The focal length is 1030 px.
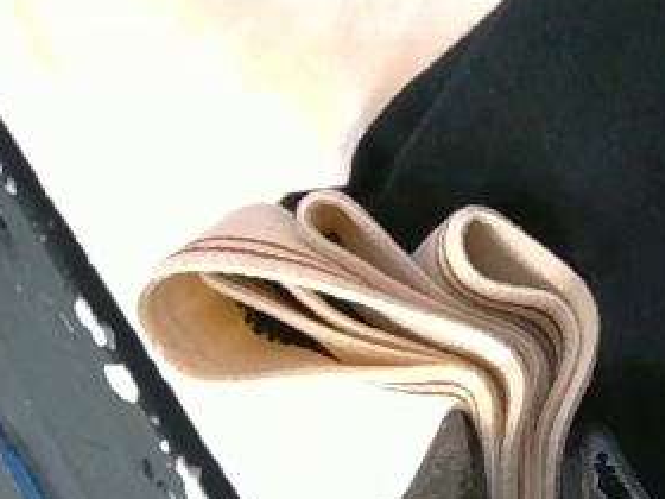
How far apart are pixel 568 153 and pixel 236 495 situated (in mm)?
127

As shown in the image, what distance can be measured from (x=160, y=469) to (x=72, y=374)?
0.04 metres

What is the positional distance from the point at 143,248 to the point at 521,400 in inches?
4.97

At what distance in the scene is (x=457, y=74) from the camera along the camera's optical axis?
145 mm

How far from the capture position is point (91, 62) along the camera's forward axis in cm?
23.7

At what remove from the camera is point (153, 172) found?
0.23m

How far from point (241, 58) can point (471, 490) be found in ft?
0.37

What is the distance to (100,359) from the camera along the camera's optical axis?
25.6cm

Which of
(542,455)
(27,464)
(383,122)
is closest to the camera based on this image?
(542,455)

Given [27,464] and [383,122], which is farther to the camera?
[27,464]

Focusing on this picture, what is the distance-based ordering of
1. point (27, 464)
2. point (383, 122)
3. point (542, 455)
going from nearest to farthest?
point (542, 455), point (383, 122), point (27, 464)

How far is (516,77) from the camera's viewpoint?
5.35 inches

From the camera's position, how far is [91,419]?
26.3cm

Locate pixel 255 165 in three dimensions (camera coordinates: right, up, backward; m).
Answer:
(-0.013, 0.016, -0.201)

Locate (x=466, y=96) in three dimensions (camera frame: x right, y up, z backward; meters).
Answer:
(0.019, 0.021, -0.143)

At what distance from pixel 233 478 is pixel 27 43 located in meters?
0.11

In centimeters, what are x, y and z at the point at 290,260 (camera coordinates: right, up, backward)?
(-0.5, -0.1, -13.5)

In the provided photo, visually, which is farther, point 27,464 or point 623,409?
point 27,464

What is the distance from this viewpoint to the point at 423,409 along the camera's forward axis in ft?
0.58

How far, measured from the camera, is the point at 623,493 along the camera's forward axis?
104 millimetres

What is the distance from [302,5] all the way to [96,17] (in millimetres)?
66

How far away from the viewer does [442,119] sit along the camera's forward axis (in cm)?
14.7
